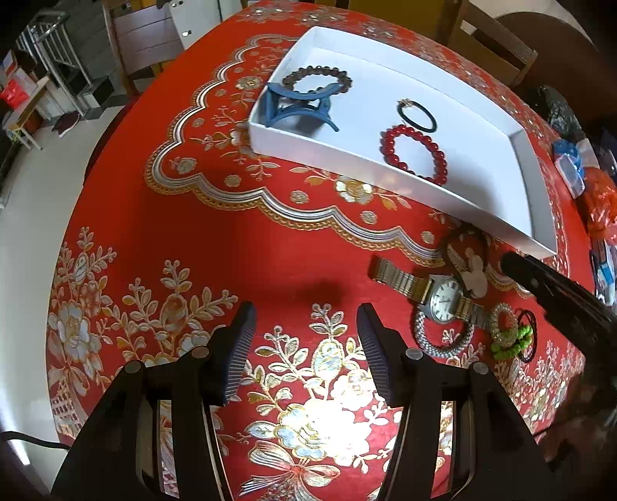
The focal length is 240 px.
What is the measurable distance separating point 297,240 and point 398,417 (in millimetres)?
149

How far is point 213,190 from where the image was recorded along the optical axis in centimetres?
15.8

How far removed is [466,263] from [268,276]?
0.526 ft

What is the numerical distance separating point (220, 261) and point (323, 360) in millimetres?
91

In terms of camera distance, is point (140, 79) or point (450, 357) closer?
point (450, 357)

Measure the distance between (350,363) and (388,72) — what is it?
12.41 inches

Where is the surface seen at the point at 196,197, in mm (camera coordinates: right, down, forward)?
(-79, -40, 155)

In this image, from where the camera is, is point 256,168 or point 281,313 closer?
point 281,313

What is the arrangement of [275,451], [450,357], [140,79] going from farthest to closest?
[140,79]
[450,357]
[275,451]

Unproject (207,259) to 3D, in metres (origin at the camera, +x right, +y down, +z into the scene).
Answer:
(-0.064, 0.004, 0.146)

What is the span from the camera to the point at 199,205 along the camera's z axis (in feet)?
0.51

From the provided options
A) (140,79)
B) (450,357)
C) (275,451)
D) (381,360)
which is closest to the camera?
(381,360)

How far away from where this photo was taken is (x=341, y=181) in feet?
0.56

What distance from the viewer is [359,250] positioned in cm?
15.9

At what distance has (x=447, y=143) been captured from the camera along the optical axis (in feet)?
0.64

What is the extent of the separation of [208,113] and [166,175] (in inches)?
2.83

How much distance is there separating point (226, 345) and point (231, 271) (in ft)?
0.23

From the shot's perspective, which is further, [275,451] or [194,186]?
[194,186]

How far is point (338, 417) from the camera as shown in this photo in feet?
0.42

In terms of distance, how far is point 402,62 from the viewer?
21.2cm

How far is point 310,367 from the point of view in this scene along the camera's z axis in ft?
0.45

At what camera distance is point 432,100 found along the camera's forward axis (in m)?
0.21

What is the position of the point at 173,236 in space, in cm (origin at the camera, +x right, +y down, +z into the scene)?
(-9.1, -1.1, 14.7)
